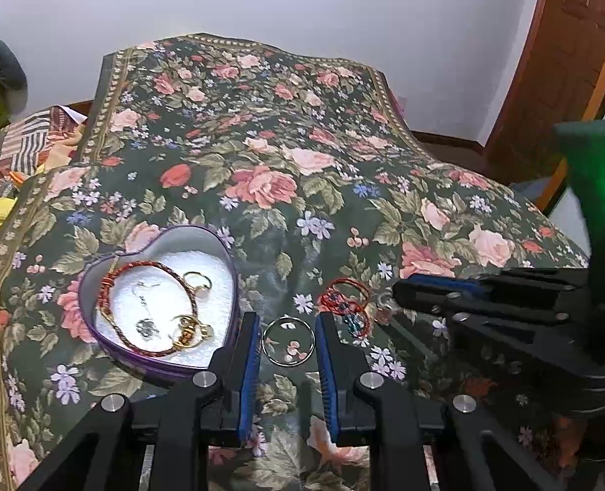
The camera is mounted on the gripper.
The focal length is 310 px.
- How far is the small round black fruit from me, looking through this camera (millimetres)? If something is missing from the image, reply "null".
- null
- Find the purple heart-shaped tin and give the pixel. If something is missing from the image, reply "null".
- (169, 369)
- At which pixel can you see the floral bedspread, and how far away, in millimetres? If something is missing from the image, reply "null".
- (268, 163), 286 millimeters
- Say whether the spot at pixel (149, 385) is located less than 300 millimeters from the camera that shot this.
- Yes.
